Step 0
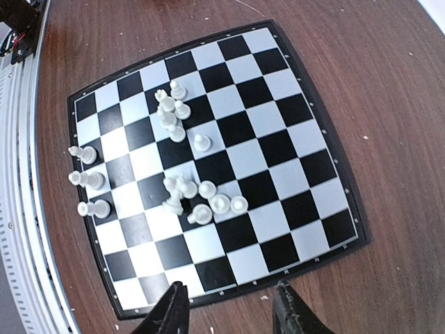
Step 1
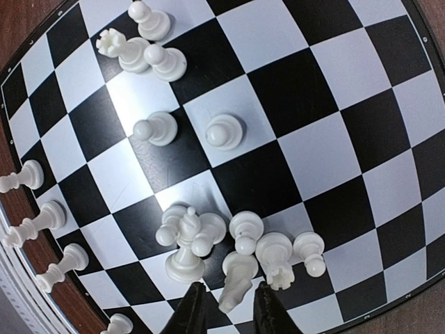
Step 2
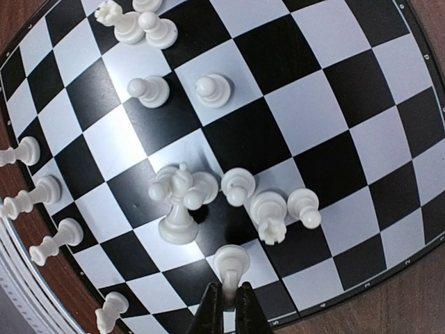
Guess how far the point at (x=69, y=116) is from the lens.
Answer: about 11.7 cm
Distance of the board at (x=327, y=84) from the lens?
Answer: about 10.0 cm
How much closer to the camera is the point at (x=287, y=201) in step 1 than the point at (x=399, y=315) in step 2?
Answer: 3.5 cm
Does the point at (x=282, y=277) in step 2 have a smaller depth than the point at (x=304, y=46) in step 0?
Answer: yes
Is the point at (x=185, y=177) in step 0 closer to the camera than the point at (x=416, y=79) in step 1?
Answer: no
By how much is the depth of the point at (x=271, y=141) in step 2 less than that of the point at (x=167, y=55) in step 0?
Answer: 14.3 cm
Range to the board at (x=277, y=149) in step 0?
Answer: about 22.3 cm
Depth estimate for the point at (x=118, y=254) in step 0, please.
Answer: about 21.6 cm
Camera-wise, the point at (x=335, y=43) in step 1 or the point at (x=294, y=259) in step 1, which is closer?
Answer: the point at (x=335, y=43) in step 1
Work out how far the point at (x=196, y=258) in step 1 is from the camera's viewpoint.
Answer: about 10.6 cm
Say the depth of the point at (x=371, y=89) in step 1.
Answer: about 9.1 cm
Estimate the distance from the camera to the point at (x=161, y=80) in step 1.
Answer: about 10.1 cm
